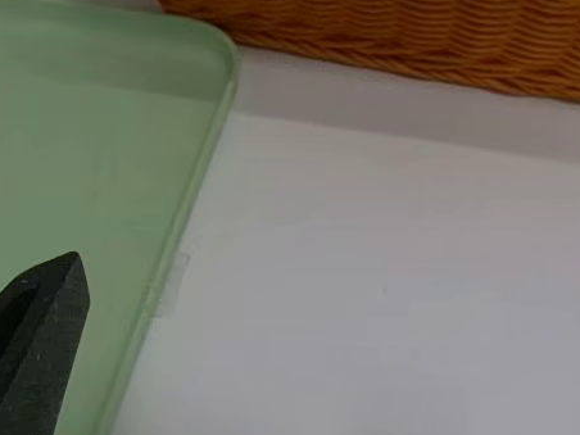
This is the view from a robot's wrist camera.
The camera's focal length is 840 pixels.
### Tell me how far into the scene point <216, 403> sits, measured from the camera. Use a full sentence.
From where the picture was taken, point <216, 403> is about 28.4 cm away.

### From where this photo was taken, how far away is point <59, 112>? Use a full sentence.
Looking through the camera, point <59, 112> is about 37.8 cm away.

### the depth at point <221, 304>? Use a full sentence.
Point <221, 304> lies at roughly 31.2 cm from the camera.

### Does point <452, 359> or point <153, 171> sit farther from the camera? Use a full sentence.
Between point <452, 359> and point <153, 171>, the greater distance from the camera belongs to point <153, 171>.

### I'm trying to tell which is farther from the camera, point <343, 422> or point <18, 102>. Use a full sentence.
Between point <343, 422> and point <18, 102>, the object deeper in the scene is point <18, 102>.

